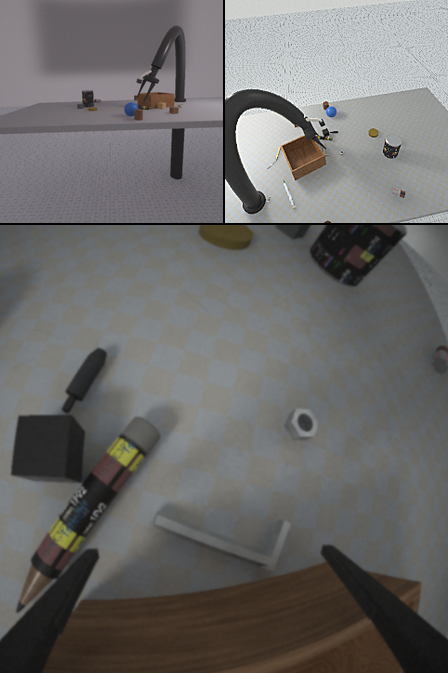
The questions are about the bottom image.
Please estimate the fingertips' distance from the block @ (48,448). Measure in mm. 89 millimeters
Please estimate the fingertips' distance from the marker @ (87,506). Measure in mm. 66 millimeters
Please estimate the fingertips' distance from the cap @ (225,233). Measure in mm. 276 millimeters
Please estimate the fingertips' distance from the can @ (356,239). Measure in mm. 308 millimeters
